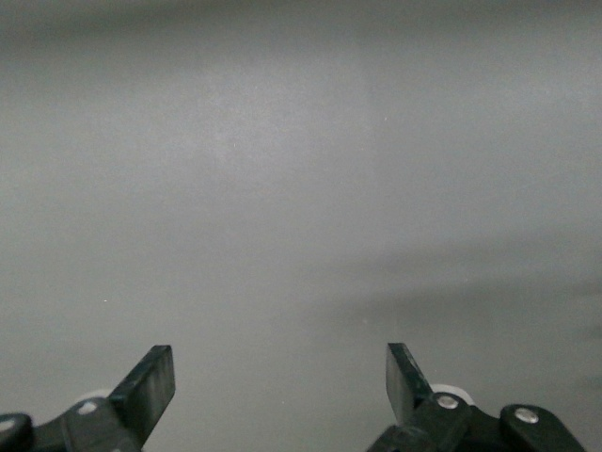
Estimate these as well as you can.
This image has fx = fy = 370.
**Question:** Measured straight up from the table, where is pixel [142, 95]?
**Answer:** 0.0 cm.

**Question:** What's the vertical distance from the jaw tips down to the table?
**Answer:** 37.3 cm.

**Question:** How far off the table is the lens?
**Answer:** 52.6 cm.

